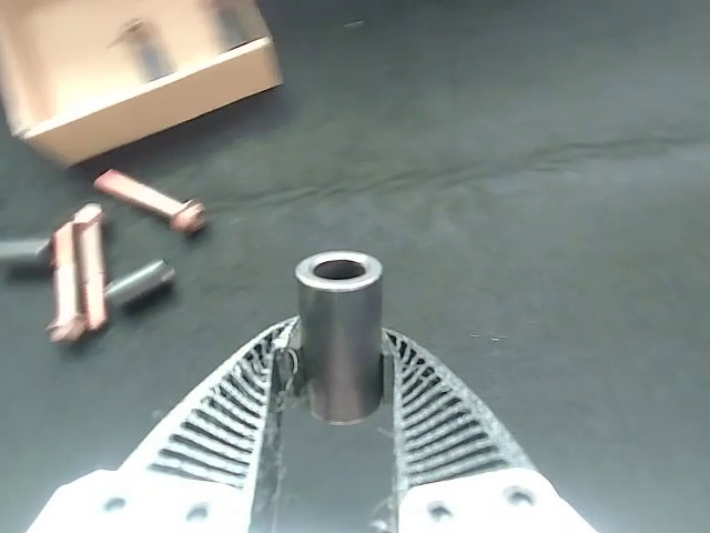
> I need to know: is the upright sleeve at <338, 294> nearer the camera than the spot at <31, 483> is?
Yes
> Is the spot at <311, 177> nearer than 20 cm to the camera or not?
No
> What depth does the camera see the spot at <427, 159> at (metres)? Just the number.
0.338
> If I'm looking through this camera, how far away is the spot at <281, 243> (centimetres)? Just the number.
32.1
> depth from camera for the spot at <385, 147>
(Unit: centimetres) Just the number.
34.2
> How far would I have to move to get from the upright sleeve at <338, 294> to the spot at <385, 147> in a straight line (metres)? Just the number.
0.244
